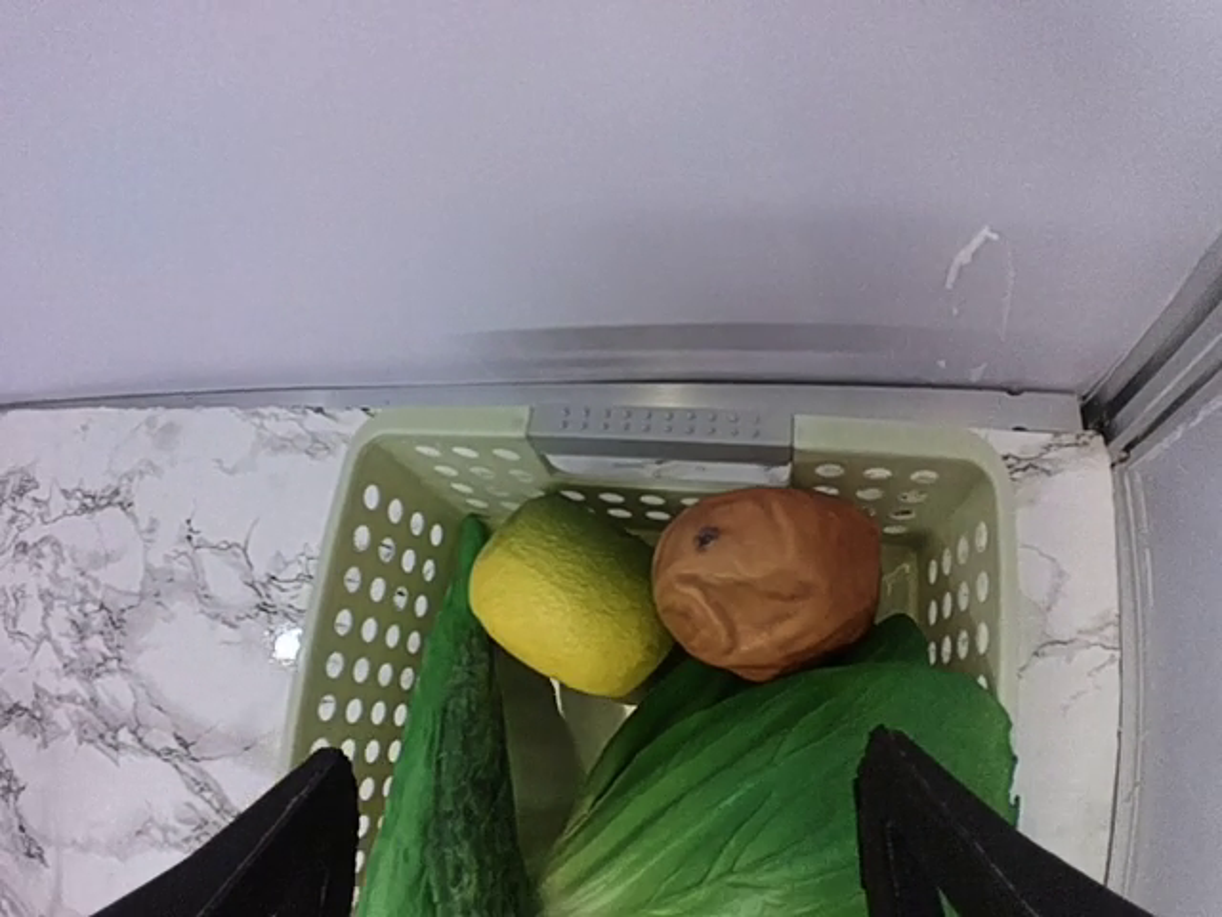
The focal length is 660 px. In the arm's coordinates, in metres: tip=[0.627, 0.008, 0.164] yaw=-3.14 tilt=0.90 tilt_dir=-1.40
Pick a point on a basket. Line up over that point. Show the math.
Basket: at (384, 497)
Going straight down, the gripper lands at: (667, 763)
Offset right in the image ≈ -0.095 m
Offset up in the image ≈ 0.088 m
Image right, in the arm's axes = (cos(yaw), sin(yaw)) = (cos(-3.14), sin(-3.14)) = (-1.000, -0.002)
Image up, in the arm's axes = (-sin(yaw), cos(yaw)) = (0.002, -1.000)
Move = offset right · image right + offset up · image up = -0.095 · (-1.000, -0.002) + 0.088 · (0.002, -1.000) = (0.095, -0.088) m
Target = tip + move = (0.627, 0.008) + (0.095, -0.088) = (0.722, -0.080) m
Length of the move = √(0.095² + (-0.088)²) = 0.129 m
Lined up to begin with (within 0.02 m)? 0.129 ≥ 0.02, so no
